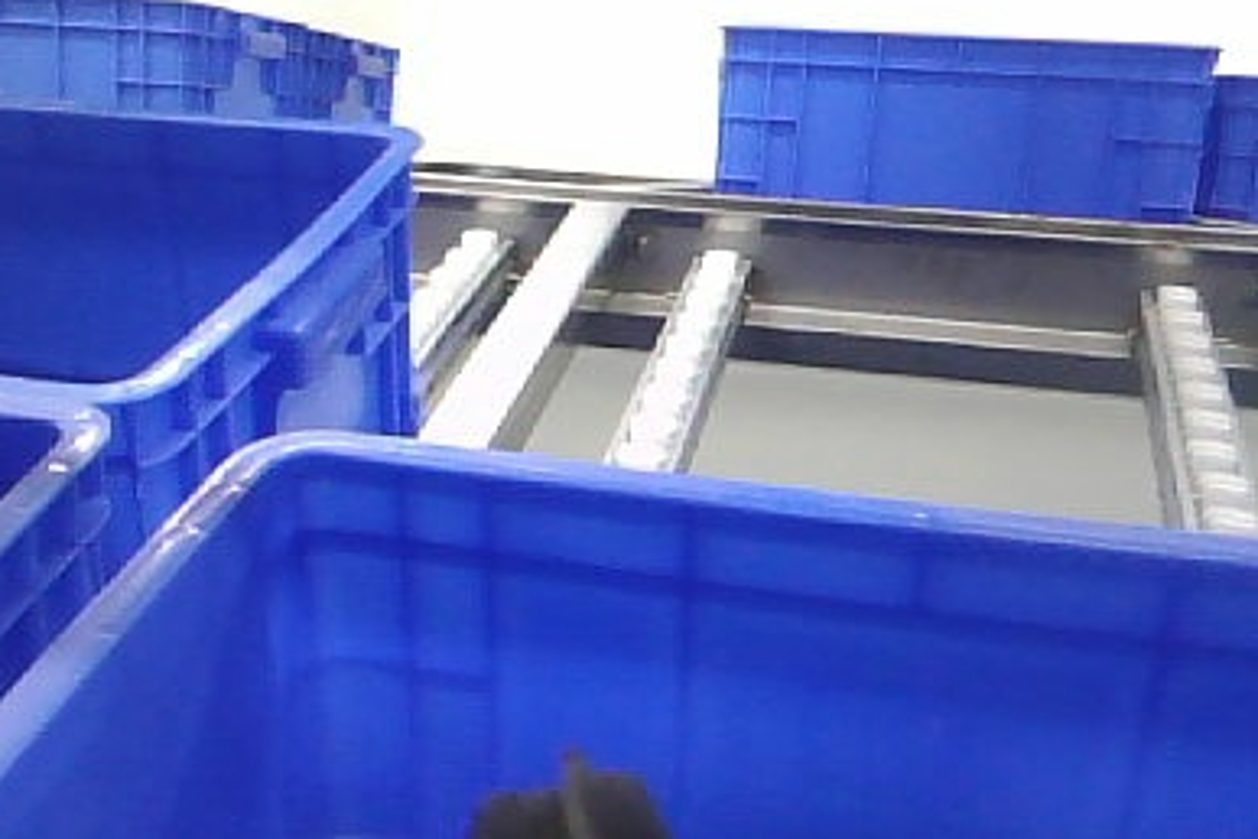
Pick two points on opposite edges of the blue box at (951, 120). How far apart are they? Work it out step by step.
True size ≈ 41.1 cm
Edge pixels: (723, 108), (1204, 135)
Size in pixels = sqrt((1204 - 723)^2 + (135 - 108)^2) = 482 px
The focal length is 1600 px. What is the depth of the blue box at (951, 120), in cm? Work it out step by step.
Distance = focal length * true size / size in pixels = 1600 * 41.1 / 482 = 136.4 cm
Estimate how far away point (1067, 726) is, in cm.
48.3
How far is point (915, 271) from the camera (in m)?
1.110
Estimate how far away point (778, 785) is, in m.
0.521
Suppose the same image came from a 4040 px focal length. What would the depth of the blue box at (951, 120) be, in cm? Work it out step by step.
Distance = focal length * true size / size in pixels = 4040 * 41.1 / 482 = 344.5 cm
